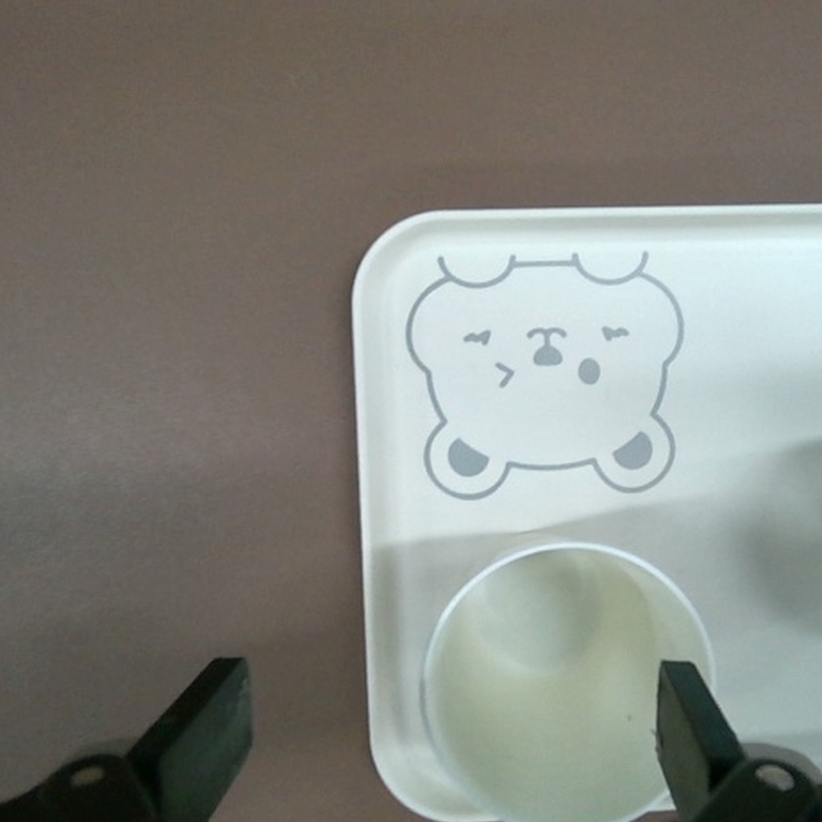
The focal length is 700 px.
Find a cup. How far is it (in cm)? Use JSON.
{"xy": [549, 647], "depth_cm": 25.7}
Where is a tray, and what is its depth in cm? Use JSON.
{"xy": [751, 343], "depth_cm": 26.1}
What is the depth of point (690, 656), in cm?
24.1
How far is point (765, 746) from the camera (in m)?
0.26
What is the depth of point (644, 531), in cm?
26.1
